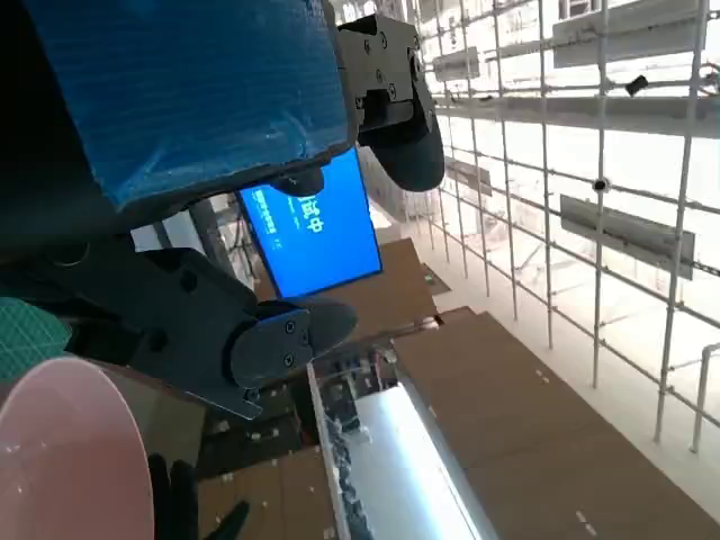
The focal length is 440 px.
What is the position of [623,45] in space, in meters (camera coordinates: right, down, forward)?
(1.595, -1.368, 2.626)

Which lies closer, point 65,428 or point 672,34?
point 65,428

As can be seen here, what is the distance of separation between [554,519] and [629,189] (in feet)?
7.08

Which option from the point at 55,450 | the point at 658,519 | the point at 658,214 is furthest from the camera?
the point at 658,214

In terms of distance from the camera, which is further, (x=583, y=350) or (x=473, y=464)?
(x=583, y=350)

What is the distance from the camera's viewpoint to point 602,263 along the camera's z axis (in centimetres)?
341.7

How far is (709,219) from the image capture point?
98.90 inches

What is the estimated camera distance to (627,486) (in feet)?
7.34

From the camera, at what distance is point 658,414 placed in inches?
112.25

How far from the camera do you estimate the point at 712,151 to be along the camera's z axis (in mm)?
2397

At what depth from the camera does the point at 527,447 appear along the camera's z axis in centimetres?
254.2

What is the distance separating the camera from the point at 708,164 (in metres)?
2.44

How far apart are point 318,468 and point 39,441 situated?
7.901ft

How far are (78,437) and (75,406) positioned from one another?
26 mm

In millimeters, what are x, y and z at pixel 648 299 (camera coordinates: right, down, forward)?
(2045, 190, 3085)

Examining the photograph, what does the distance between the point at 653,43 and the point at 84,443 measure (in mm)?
3139

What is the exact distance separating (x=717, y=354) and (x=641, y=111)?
154.9 centimetres

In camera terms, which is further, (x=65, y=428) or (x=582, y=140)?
(x=582, y=140)

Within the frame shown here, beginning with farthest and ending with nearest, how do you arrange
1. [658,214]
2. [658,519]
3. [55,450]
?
[658,214]
[658,519]
[55,450]

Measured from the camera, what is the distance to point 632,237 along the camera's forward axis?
121.28 inches

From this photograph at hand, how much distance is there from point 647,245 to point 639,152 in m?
0.63

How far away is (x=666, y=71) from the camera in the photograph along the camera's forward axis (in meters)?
2.50

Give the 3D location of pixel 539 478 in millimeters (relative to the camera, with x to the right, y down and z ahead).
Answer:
(970, 1104, 2347)
